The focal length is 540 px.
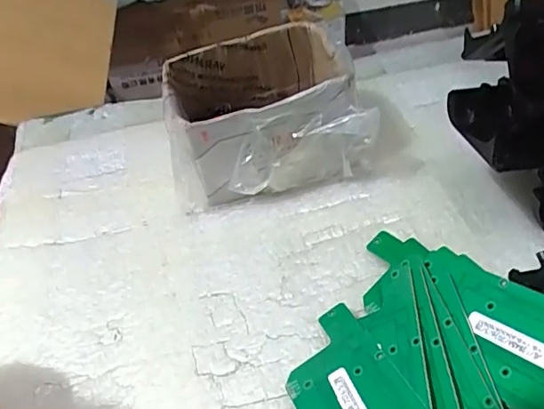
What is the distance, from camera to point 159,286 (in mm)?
350

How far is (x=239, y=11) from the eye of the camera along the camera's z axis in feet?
5.235

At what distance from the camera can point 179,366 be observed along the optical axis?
31.1 centimetres

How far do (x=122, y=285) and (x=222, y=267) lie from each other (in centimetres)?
6.7

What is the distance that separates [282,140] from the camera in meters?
0.368

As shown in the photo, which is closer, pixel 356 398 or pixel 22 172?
pixel 356 398

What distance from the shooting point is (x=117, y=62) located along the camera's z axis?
1.330 meters

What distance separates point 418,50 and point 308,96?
0.199m

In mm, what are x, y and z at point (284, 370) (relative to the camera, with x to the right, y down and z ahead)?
(7, 94, 303)

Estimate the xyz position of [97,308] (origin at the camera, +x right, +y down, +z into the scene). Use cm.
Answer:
(-11.1, 6.6, 34.0)

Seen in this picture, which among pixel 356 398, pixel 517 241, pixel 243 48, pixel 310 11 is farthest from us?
pixel 310 11

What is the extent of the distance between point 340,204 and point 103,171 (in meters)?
0.190

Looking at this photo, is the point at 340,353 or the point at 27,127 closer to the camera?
the point at 340,353

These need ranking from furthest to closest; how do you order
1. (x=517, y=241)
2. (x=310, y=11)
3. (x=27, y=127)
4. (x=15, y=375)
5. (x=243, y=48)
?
(x=310, y=11), (x=27, y=127), (x=243, y=48), (x=517, y=241), (x=15, y=375)

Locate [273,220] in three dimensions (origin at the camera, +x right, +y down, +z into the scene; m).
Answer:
(0.001, 0.011, 0.379)

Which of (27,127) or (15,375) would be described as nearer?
(15,375)

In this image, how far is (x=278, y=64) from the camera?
0.431 meters

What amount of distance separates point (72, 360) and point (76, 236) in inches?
3.97

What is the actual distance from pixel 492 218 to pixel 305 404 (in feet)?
0.617

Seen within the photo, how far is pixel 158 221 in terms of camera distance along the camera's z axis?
384mm

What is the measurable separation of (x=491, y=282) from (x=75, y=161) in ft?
1.058

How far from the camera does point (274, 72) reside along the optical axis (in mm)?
429

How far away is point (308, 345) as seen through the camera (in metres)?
0.309
